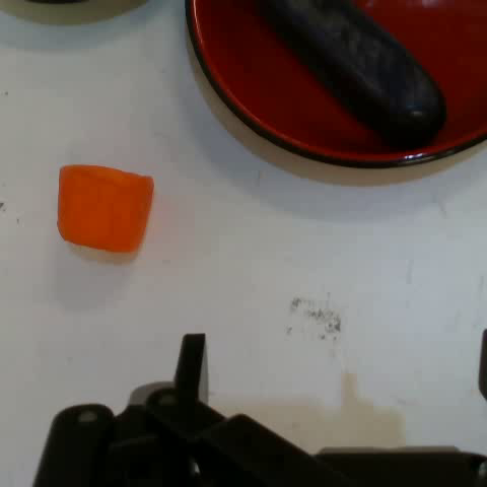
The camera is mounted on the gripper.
Is the width of the orange carrot chunk at (x=103, y=202) under 10 centimetres? True or false?

True.

From the camera's view, does the eggplant at (x=354, y=56) sit to the right or to the left of the red plate at (x=485, y=50)?

left

Which way does the orange carrot chunk at (x=103, y=202) need to move, left or right, to be horizontally centred in the photo?

right

Looking at the picture, is the red plate at (x=485, y=50) down or up from the orange carrot chunk at (x=103, y=202)? Just say which.

up

